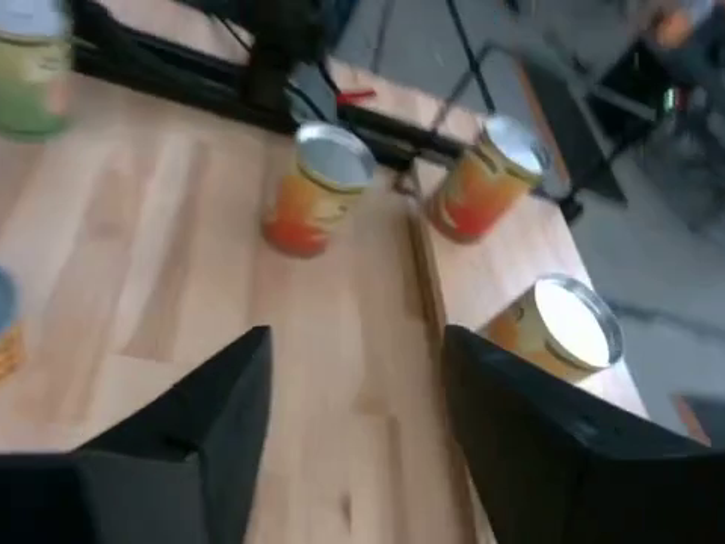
| range to the spot at pixel <3, 100> | 0.345 meters. |
| the spot at pixel <114, 30> camera depth | 0.425 meters. |
| further back: the spot at pixel <21, 517> or the spot at pixel <715, 315> | The spot at pixel <715, 315>. |
| the spot at pixel <249, 275> depth | 0.400 meters. |
| estimated depth of the spot at pixel <21, 123> | 0.363 meters. |
| the spot at pixel <715, 315> → the spot at pixel <114, 30> length | 2.746 meters. |
